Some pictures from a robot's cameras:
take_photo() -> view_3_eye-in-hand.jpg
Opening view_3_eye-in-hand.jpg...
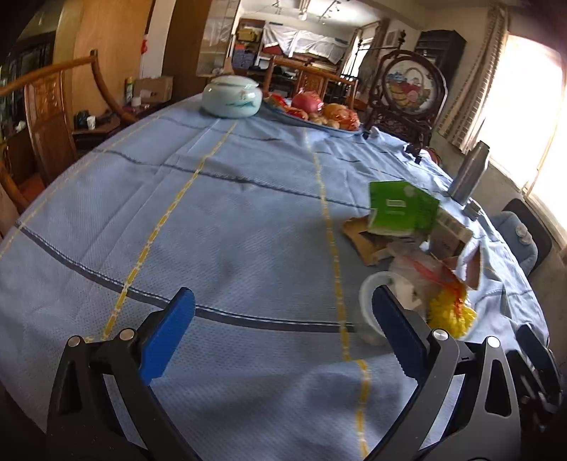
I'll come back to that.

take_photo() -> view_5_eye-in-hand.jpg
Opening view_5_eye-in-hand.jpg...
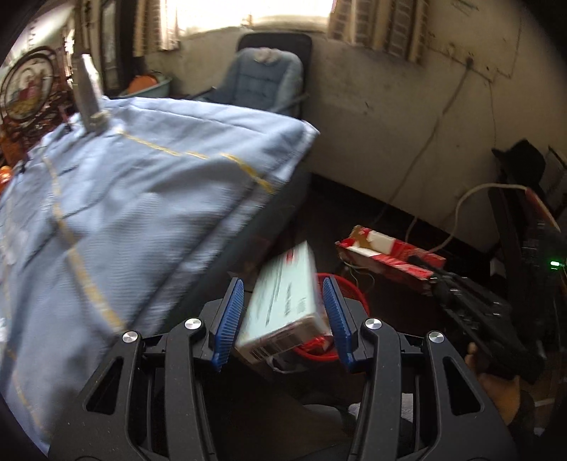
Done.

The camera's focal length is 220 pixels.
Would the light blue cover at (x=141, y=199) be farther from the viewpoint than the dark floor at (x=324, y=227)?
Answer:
Nope
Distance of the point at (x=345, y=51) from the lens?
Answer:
65.5 centimeters or so.
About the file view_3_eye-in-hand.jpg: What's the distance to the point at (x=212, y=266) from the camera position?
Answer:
That's 15.6 centimeters.
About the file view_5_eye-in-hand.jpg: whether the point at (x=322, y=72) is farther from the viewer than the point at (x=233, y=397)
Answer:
Yep
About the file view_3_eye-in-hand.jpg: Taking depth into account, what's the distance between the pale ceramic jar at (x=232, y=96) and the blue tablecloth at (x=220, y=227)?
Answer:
It comes to 34.6 centimeters.
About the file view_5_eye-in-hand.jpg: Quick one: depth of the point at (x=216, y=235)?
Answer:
That's 15.1 centimeters.
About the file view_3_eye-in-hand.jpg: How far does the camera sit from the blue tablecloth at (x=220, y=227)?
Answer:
18.7 centimeters or so.
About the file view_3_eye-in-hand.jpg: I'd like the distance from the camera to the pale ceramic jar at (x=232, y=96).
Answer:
Estimated at 38.9 centimeters.
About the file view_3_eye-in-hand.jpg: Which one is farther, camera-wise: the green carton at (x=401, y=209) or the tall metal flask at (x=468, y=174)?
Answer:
The tall metal flask is farther.
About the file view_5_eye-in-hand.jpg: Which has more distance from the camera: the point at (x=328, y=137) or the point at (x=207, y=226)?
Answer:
I'd go with the point at (x=328, y=137).
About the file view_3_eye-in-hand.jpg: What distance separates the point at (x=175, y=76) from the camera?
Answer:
Approximately 169.2 centimeters.
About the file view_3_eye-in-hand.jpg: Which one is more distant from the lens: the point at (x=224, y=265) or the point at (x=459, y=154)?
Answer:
I'd go with the point at (x=459, y=154).
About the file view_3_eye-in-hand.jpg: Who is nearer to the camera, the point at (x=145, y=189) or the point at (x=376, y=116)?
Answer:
The point at (x=145, y=189) is in front.
